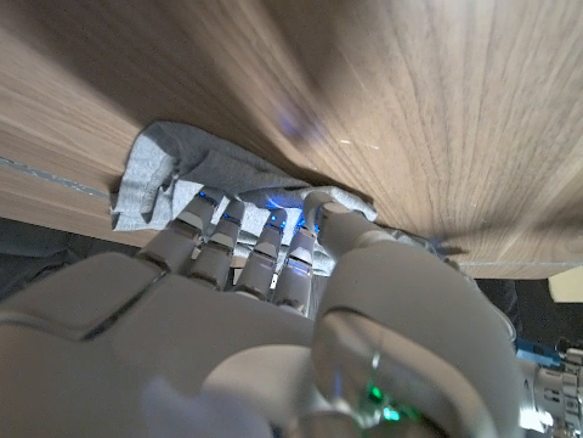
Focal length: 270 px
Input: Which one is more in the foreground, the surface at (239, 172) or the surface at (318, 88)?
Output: the surface at (318, 88)
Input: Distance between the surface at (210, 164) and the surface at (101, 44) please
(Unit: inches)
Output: Roughly 2.4 inches in a straight line.
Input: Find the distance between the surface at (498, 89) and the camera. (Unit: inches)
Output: 4.7 inches, roughly.
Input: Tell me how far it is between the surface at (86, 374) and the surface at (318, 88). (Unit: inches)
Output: Straight line: 4.7 inches.
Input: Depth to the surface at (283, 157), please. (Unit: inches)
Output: About 6.4 inches from the camera.
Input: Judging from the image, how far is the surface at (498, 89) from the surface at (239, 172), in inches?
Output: Approximately 4.7 inches.
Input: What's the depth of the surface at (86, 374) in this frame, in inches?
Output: The surface at (86, 374) sits about 1.9 inches away.
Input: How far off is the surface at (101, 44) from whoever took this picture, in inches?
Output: Roughly 3.9 inches.
